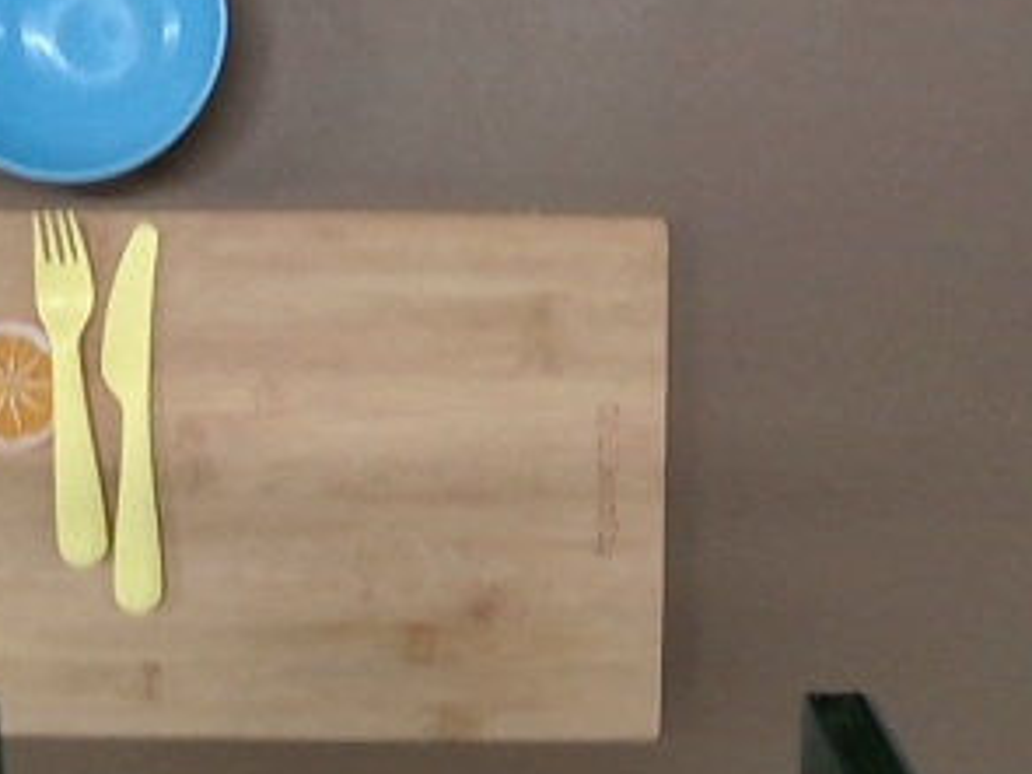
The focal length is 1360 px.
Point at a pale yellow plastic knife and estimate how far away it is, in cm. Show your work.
Location: (124, 355)
Endpoints: (128, 243), (135, 611)
Size in the image = sqrt((135 - 128)**2 + (611 - 243)**2) = 368 px
Actual size ~ 16.5 cm
Depth = focal length * actual size / size in the image = 1360 * 16.5 / 368 = 61.0 cm
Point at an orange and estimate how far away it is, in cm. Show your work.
Location: (1, 369)
Endpoints: (0, 323), (0, 446)
Size in the image = 446 - 323 = 123 px
Actual size ~ 5.5 cm
Depth = focal length * actual size / size in the image = 1360 * 5.5 / 123 = 60.8 cm
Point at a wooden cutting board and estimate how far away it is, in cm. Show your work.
Location: (404, 404)
Endpoints: (294, 738), (302, 216)
Size in the image = sqrt((302 - 294)**2 + (738 - 216)**2) = 522 px
Actual size ~ 23.6 cm
Depth = focal length * actual size / size in the image = 1360 * 23.6 / 522 = 61.5 cm
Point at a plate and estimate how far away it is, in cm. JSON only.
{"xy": [64, 1], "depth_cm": 60.6}
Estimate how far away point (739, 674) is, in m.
0.627
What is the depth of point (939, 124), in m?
0.625
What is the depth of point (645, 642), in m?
0.615
